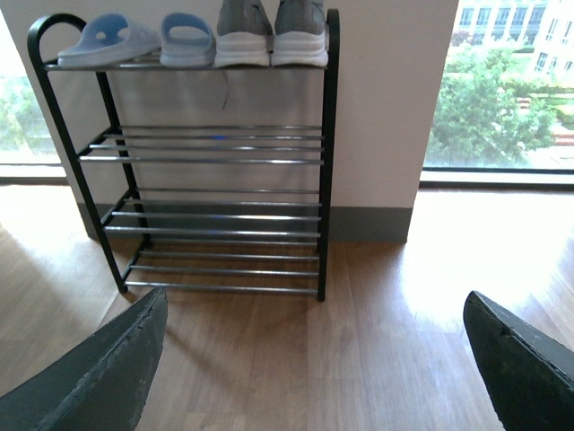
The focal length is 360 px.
Determine whether the surface at (434,325) is located at a distance greater than 52 cm from the camera. Answer in JSON. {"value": true}
dist the whole rack at pixel (325,135) to the surface at (395,199), in centimeters? Answer in JSON. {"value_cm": 43}
distance the surface at (447,99) and the surface at (239,294)
[centimeters] Answer in JSON. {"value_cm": 92}
Depth estimate for the whole rack at pixel (325,135), please. [centimeters] Answer in JSON. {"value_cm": 62}
How far is the surface at (395,199) from where the picture was taken, in centimeters? Answer in JSON. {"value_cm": 97}
Measure the straight-line distance from the surface at (189,28) to the surface at (465,390). [centimeters] Answer in JSON. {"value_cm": 79}
How far back from the lens is the surface at (447,99), in centimeters? Answer in JSON. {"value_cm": 117}
I want to know how far the surface at (239,294) is from the camera. [centimeters] Answer in JSON. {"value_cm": 83}
